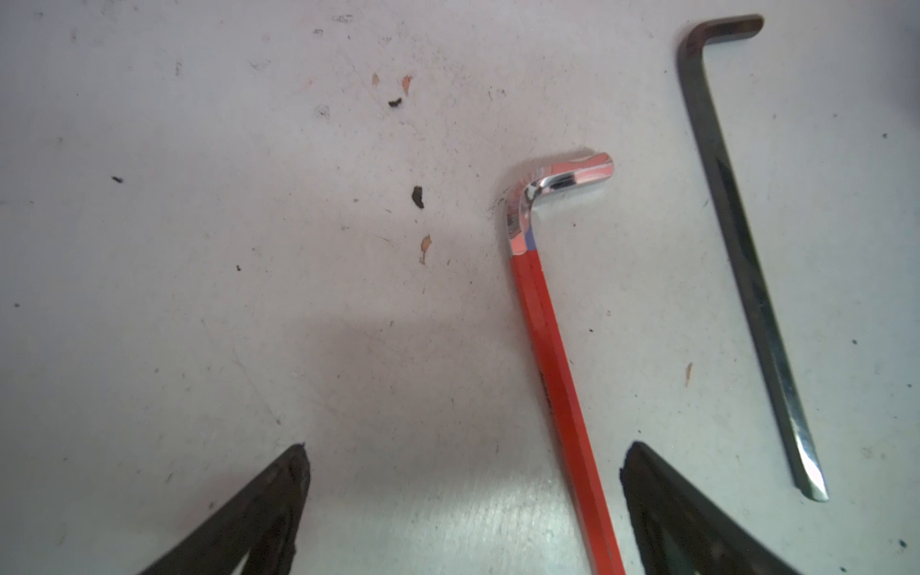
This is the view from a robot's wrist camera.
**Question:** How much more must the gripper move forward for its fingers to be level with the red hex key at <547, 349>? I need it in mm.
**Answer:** The red hex key at <547, 349>: 37 millimeters.

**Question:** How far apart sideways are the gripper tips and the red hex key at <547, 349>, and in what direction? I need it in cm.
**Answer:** Estimate: 3.3 centimeters to the right.

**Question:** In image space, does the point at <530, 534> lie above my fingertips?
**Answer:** No.

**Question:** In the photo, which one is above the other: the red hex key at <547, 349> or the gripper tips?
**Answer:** The red hex key at <547, 349> appears above the gripper tips in the photo.

